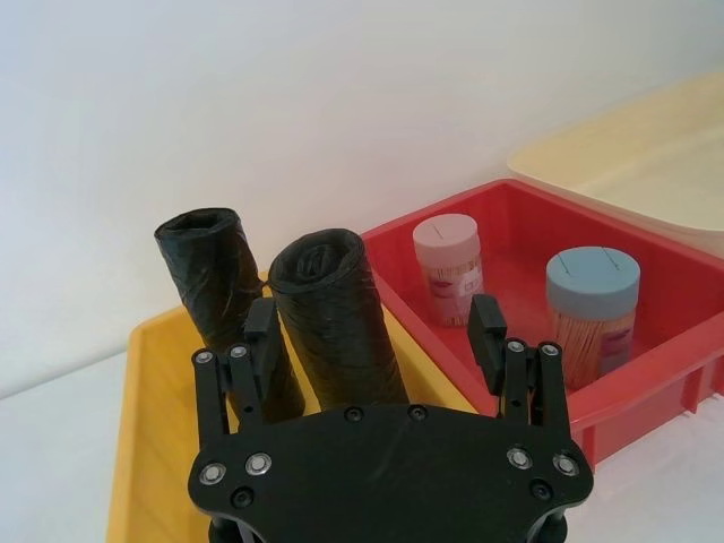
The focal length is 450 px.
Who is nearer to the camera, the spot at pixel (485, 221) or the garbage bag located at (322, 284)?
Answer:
the garbage bag located at (322, 284)
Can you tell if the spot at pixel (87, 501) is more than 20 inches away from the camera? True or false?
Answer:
false
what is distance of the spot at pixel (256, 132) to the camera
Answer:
16.3 inches
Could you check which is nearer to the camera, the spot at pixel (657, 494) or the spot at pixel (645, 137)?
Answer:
the spot at pixel (657, 494)
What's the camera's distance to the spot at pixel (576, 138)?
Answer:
21.1 inches
